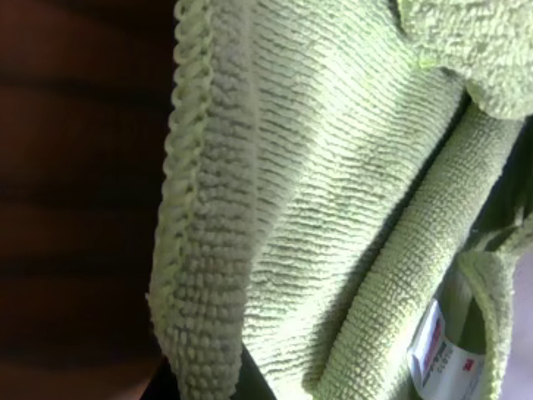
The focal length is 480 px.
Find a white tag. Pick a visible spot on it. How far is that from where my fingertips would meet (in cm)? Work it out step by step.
Where the fingertips would meet: at (194, 358), depth ≈ 9.5 cm
White tag: at (445, 365), depth ≈ 13.8 cm
Ahead = object depth - fingertip depth = 13.8 - 9.5 = 4.3 cm
Right of the fingertips ≈ 7.3 cm
Down from the fingertips ≈ 1.7 cm
Distance = √(ahead² + right² + down²) = √(4.3² + 7.3² + 1.7²) = 8.6 cm
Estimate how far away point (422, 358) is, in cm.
13.6
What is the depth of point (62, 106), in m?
0.07
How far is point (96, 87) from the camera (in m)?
0.07
